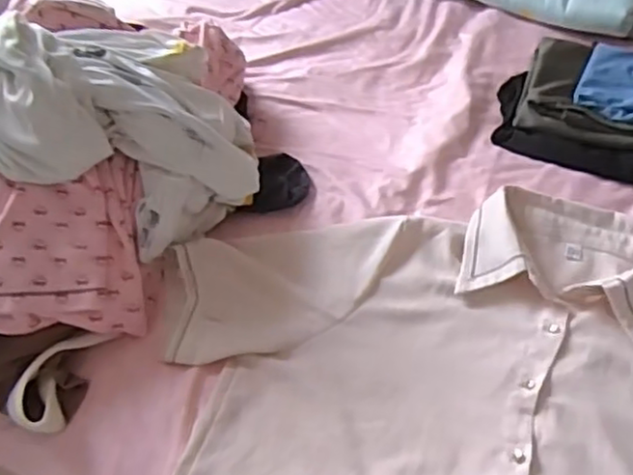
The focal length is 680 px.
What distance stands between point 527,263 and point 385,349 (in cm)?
17.7

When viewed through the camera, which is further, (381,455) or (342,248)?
(342,248)

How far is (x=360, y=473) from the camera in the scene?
1.976 ft

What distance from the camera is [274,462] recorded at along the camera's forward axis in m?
0.613

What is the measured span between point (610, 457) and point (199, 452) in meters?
0.364

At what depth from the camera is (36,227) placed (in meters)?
0.668

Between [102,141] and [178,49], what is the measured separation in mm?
164

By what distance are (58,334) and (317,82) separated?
1.732ft

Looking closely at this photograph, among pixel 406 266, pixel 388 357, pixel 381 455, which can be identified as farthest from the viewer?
pixel 406 266

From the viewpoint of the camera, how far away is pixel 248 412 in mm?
647

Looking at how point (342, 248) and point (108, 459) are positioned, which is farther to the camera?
point (342, 248)

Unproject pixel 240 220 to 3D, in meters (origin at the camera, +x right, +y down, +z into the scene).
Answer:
(-0.093, -0.021, 0.822)

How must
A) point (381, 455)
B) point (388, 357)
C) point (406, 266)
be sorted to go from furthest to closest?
point (406, 266) > point (388, 357) > point (381, 455)

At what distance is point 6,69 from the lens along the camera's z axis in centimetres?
63.1

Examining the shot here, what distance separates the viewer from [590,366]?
66.9cm

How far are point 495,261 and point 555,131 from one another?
0.237 m

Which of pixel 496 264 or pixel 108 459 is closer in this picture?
pixel 108 459

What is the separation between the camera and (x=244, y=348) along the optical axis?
0.693m

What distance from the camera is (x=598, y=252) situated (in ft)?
2.493

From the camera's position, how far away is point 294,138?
36.47 inches

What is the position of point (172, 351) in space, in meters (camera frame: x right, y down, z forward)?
(-0.150, 0.118, 0.702)

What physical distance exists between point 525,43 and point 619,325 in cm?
50.1

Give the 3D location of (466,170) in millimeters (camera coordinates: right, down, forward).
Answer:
(184, -83, 846)
